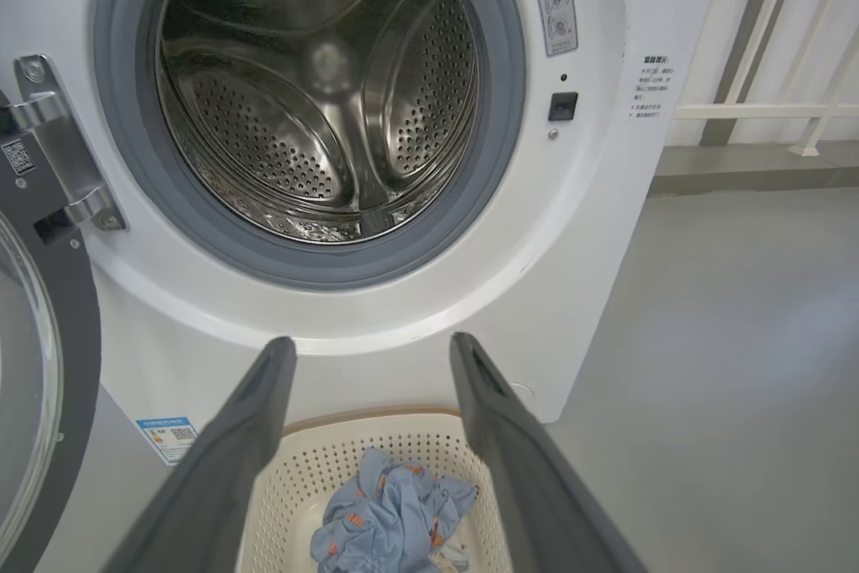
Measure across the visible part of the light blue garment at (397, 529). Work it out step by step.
Real span: about 12.3 cm
Opposite edges: (329, 501), (440, 547)
Span in the image = sqrt((440 - 329)^2 + (547 - 501)^2) = 120 px
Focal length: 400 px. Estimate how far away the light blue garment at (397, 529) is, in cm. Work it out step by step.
Depth = focal length * real span / span in the image = 400 * 12.3 / 120 = 41.0 cm
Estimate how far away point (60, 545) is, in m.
0.472
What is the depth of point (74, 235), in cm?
28.5
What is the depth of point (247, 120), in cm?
59.8
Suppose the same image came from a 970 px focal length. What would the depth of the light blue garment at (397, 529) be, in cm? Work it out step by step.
Depth = focal length * real span / span in the image = 970 * 12.3 / 120 = 99.4 cm
